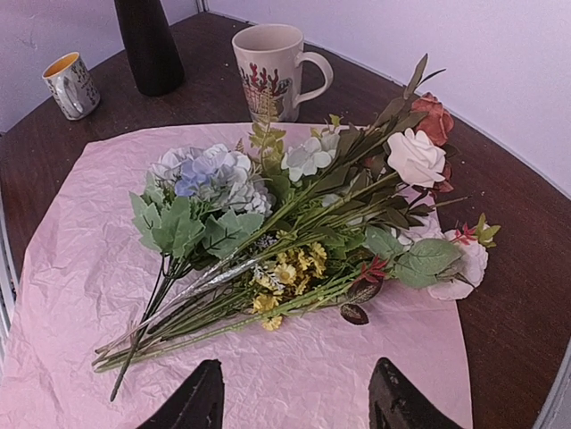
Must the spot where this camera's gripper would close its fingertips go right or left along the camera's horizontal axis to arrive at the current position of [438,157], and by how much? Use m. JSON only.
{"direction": "right", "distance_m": 0.110}

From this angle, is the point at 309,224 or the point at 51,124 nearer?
the point at 309,224

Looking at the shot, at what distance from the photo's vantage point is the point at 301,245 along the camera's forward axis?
0.262 meters

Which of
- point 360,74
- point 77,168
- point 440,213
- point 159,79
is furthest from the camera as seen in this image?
point 360,74

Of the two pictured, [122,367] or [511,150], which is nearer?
[122,367]

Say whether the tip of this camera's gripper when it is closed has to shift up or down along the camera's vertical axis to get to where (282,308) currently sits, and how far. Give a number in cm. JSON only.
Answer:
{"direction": "down", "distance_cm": 3.5}

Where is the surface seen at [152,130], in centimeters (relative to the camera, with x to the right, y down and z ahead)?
(-22.0, -13.0, 43.9)

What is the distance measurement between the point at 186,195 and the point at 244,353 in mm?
161

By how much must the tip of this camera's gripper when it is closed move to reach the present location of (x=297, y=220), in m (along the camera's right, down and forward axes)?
(0.005, -0.048, 0.165)

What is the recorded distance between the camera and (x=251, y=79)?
1.198ft

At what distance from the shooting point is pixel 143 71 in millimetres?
467

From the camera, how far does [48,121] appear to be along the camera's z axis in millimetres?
510

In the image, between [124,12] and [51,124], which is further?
[51,124]

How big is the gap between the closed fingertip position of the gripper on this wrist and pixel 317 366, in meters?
0.196

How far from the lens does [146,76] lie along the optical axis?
47.3cm

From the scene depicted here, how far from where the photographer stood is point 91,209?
359 millimetres

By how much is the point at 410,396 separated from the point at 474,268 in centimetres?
24.0

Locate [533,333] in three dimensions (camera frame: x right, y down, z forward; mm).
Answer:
(291, 144, 259)

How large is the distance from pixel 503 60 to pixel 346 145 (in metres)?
0.344

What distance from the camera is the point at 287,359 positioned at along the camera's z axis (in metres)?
0.268

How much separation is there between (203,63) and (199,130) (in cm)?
24.0

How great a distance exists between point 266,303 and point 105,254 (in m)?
0.214

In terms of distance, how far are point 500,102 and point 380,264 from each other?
37.9cm

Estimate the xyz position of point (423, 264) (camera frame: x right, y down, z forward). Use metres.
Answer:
(0.123, 0.047, 0.258)

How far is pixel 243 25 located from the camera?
2.210 ft

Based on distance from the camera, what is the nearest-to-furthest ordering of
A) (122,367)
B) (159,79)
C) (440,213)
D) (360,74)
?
1. (122,367)
2. (440,213)
3. (159,79)
4. (360,74)

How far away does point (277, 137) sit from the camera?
1.138 ft
